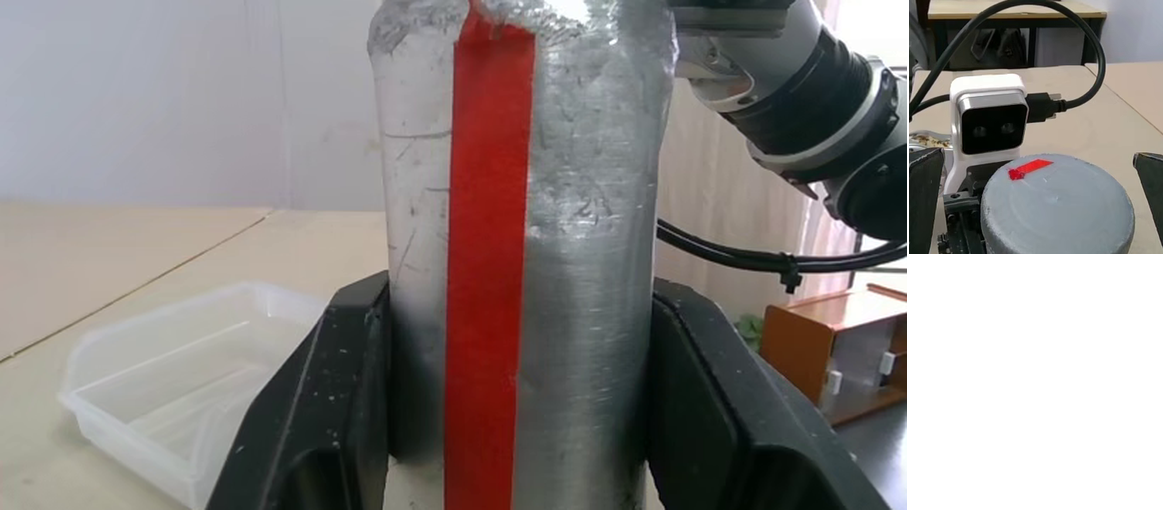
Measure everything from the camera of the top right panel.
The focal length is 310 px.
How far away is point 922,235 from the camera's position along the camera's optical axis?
79mm

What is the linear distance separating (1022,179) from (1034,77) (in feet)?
1.882

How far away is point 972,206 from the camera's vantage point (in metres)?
0.160

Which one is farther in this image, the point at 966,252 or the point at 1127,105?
the point at 1127,105

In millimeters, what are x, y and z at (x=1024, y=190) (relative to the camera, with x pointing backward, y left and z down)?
(-98, 4, 20)

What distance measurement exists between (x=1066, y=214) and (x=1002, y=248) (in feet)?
0.070

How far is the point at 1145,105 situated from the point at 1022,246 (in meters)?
0.520

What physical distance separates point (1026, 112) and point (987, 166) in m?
0.043

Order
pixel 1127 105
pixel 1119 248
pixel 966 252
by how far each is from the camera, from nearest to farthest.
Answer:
pixel 1119 248, pixel 966 252, pixel 1127 105

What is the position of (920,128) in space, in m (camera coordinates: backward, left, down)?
(-0.450, 0.169, 0.003)

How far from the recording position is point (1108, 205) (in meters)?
0.097

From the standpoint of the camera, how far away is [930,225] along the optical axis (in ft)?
0.283

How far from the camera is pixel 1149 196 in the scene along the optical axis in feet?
0.316

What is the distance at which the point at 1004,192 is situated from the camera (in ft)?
0.317

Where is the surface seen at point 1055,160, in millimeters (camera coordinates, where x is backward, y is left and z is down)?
(-114, -7, 12)

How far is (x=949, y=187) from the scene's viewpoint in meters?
0.192

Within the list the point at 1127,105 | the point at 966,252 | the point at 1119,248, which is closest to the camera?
the point at 1119,248

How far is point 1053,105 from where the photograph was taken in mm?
212

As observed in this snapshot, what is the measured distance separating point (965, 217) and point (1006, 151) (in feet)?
0.172

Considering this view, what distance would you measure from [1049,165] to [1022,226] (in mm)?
29

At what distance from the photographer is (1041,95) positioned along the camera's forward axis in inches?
8.15

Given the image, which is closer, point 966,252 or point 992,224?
point 992,224
